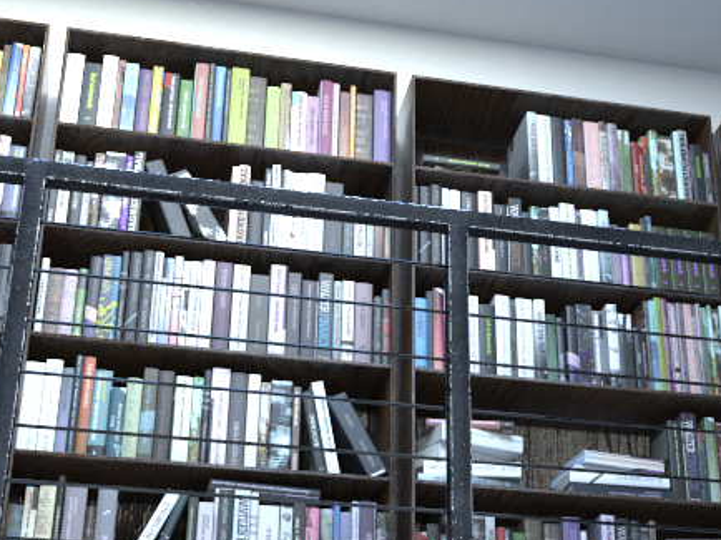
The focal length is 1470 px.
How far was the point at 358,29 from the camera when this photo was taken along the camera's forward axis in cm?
435

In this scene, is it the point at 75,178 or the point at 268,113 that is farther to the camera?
the point at 268,113

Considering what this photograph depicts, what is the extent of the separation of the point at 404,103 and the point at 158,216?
0.77 meters

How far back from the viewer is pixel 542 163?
12.9ft

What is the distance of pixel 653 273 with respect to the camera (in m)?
3.83

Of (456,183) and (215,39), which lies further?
(215,39)

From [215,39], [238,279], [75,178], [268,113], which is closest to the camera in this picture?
[75,178]

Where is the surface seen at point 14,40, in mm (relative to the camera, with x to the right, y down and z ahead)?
(-884, -586, 3849)

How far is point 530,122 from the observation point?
3.97m

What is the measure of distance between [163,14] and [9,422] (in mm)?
1901

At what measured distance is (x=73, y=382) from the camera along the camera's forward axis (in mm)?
3382

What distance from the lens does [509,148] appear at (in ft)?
13.6

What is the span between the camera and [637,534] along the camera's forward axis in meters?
3.46

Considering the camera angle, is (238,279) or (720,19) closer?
(238,279)

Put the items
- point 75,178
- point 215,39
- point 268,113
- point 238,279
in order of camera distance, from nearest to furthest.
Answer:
point 75,178 < point 238,279 < point 268,113 < point 215,39

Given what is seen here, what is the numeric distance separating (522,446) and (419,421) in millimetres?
335

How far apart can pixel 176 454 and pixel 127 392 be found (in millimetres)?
186

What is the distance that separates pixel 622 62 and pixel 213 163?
4.62 feet

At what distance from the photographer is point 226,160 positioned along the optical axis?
3.79m

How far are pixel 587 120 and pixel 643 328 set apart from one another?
67cm

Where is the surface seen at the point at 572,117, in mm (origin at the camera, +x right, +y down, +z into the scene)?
(591, -426, 4088)

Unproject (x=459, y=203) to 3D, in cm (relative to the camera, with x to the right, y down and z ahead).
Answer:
(26, -17, 383)

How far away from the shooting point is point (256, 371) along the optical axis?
3557 millimetres
